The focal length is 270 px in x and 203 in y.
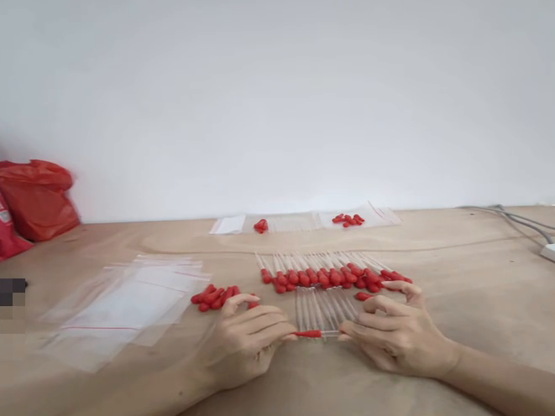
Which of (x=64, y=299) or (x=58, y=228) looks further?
(x=58, y=228)

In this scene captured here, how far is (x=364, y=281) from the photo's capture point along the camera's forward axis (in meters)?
0.38

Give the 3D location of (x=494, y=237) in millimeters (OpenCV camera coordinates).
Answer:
(438, 80, 502)

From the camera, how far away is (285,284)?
0.38m

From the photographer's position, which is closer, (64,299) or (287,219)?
(64,299)

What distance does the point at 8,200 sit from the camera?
57.0cm

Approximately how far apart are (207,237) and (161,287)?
19.0 cm

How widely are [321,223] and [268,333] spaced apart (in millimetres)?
391

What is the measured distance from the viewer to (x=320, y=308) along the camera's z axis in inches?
13.35

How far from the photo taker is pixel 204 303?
1.167ft

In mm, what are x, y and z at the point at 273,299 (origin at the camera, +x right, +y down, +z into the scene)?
(-4, 174, 373)

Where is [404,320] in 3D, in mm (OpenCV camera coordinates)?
(120, 142, 235)

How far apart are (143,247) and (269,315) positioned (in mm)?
390

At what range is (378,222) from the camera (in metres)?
0.59

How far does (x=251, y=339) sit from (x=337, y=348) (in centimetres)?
11.2

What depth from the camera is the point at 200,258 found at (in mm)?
484

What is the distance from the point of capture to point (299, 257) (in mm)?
467

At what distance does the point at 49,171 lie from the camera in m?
0.61

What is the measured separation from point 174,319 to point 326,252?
27.5 cm

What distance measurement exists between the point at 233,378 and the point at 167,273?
10.15 inches

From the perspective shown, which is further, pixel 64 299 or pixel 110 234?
pixel 110 234
